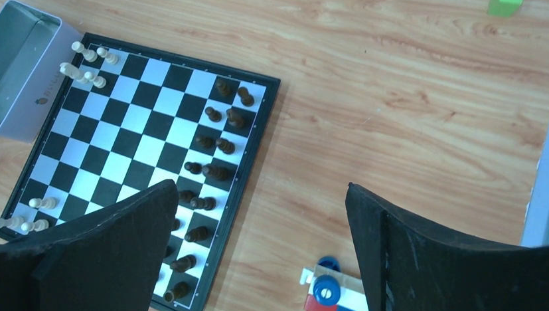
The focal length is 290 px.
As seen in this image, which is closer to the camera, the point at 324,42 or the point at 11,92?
the point at 324,42

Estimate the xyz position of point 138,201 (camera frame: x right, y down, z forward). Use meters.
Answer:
(-0.054, 0.018, 0.113)

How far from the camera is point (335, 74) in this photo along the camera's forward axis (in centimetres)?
38.1

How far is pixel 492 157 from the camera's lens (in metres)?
0.336

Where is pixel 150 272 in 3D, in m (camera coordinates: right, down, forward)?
(-0.050, 0.047, 0.115)

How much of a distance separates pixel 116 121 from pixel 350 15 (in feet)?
1.173

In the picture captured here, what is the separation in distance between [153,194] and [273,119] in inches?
10.77

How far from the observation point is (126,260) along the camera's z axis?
96mm

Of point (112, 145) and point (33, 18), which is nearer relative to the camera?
point (112, 145)

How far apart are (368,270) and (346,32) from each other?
356 millimetres

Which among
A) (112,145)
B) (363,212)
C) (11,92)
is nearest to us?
(363,212)

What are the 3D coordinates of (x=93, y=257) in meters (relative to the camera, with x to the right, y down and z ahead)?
(-0.051, 0.028, 0.079)

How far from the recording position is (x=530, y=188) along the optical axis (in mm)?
324

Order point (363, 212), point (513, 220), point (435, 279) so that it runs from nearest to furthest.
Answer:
1. point (435, 279)
2. point (363, 212)
3. point (513, 220)

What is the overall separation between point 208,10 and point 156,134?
20.7 centimetres

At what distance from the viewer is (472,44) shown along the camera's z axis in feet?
1.192

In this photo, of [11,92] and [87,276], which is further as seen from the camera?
[11,92]

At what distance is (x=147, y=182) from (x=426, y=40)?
410 millimetres

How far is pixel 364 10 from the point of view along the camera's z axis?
0.393m

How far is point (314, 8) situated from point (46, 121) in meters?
0.422

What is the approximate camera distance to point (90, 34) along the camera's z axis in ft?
1.396

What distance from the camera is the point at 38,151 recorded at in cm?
40.1

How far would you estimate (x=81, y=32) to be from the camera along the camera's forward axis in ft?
1.495
